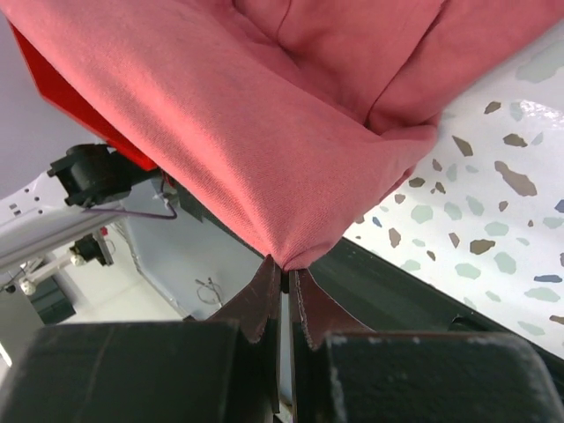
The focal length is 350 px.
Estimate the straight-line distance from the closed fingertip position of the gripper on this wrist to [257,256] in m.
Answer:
0.36

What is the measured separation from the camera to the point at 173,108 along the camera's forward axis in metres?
0.18

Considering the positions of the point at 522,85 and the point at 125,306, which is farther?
the point at 125,306

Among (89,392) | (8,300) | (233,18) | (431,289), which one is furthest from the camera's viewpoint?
(8,300)

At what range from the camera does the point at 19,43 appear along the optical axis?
1.974ft

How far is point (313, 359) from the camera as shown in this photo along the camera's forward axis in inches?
1.82

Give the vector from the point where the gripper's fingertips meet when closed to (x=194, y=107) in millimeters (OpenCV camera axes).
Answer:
(-47, -73, 26)

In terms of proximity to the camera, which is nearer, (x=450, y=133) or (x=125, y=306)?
(x=450, y=133)

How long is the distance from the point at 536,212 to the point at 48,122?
2.739ft

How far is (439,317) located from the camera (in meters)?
0.32

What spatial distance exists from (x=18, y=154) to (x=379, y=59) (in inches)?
29.81

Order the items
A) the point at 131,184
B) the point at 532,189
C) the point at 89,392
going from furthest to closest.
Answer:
the point at 131,184 → the point at 532,189 → the point at 89,392

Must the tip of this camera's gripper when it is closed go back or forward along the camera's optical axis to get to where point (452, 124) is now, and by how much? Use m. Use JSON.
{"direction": "forward", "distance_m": 0.086}

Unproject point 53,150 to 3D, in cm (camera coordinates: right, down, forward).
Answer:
(-50.4, -14.3, 73.2)

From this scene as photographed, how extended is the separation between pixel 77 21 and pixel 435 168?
25.2cm

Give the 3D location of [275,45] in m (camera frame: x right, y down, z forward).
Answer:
(-0.012, -0.145, 0.292)

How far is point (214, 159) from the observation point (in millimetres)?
166

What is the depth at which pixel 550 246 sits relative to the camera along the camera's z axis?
0.745 feet

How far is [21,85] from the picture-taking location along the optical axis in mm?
645

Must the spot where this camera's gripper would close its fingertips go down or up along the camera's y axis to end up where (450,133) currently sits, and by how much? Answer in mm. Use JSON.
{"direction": "up", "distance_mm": 76}

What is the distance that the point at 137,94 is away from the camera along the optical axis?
186mm

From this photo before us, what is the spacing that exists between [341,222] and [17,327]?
54.06 inches

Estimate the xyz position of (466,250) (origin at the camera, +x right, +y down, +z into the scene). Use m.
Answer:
(0.140, 0.027, 0.272)

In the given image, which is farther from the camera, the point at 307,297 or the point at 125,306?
the point at 125,306

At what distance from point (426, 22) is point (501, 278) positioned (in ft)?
0.63

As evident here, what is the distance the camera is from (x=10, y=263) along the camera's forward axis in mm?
699

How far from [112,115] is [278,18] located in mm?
161
